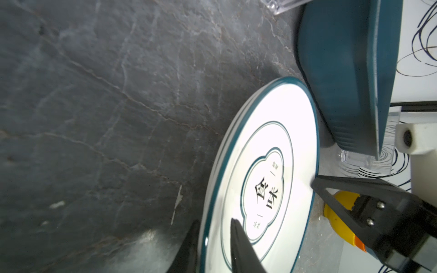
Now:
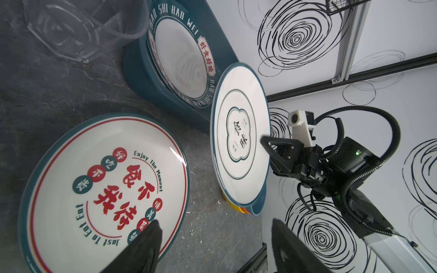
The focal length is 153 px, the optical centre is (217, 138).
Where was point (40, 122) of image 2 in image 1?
[237, 74]
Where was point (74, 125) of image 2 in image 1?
[254, 86]
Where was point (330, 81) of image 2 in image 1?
out of view
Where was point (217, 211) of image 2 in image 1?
[316, 229]
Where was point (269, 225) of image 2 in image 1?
[350, 266]
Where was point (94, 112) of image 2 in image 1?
[268, 76]
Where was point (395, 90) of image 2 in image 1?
out of view
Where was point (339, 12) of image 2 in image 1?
out of view
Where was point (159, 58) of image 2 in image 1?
hidden
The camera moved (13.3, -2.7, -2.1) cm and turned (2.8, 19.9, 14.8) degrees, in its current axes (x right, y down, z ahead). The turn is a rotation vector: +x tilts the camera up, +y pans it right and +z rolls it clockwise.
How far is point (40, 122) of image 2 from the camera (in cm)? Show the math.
Match in image 1: (237, 74)
Lens distortion: small
With the camera's turn undone = (237, 74) rotated by (-2.8, -19.9, -14.8) degrees = (167, 85)
Parallax in x = 167 - 40 = 127 px
Pixels from centre = 167 - 217 = -50 px
Depth = (focal length * move right - pixels from centre * move ahead) / parallax = (153 * 13.3 - (-50) * (-2.1)) / 127 = (2034.9 - 105) / 127 = 1929.9 / 127 = 15.2 cm
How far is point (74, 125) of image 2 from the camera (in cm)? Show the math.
Match in image 1: (254, 86)
Lens distortion: small
With the camera's turn undone = (254, 86) rotated by (-2.8, -19.9, -14.8) degrees = (187, 94)
Parallax in x = 187 - 74 = 113 px
Pixels from centre = 187 - 217 = -30 px
Depth = (focal length * move right - pixels from centre * move ahead) / parallax = (153 * 13.3 - (-30) * (-2.1)) / 113 = (2034.9 - 63) / 113 = 1971.9 / 113 = 17.5 cm
